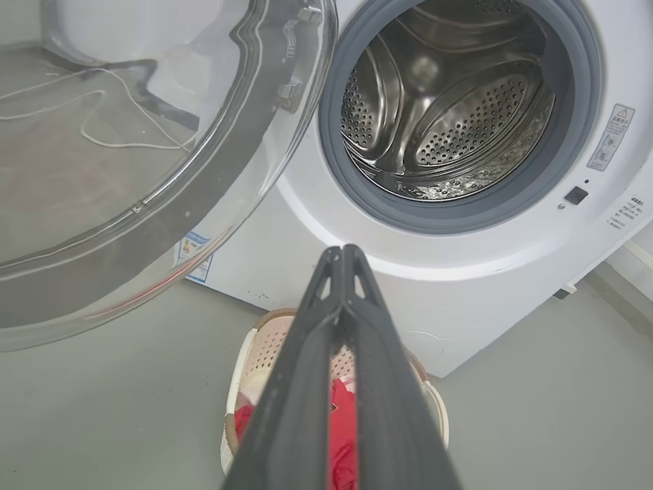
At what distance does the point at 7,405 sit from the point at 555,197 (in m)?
0.777

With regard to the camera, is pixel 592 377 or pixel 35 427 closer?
pixel 35 427

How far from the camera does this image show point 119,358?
1.736ft

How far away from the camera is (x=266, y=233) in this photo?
1.768 ft

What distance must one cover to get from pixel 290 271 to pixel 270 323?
0.343 feet

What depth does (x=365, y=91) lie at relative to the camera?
749 mm

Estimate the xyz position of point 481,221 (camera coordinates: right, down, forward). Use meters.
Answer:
(0.231, -0.035, 0.486)

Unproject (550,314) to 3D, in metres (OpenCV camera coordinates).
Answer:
(0.788, 0.248, 1.124)

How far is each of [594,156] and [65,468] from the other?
2.517 ft

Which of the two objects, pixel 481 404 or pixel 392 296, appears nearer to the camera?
pixel 392 296

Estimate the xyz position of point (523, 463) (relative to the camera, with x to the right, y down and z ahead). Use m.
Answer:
(0.407, 0.455, 0.662)

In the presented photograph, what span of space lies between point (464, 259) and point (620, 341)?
118.2 cm

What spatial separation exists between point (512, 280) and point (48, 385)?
69.0cm

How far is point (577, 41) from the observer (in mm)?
329

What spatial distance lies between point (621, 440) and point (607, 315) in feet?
2.204

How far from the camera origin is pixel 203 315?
0.630 m

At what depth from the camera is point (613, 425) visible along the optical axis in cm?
84.3

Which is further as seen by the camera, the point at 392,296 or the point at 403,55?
the point at 403,55

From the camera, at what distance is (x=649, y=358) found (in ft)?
3.914

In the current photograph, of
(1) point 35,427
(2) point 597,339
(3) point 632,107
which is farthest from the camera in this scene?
(2) point 597,339

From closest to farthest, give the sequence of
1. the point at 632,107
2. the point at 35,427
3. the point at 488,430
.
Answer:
the point at 632,107 < the point at 35,427 < the point at 488,430

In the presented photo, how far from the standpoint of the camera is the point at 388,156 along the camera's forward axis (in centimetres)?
83.5

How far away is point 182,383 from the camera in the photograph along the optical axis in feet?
1.765
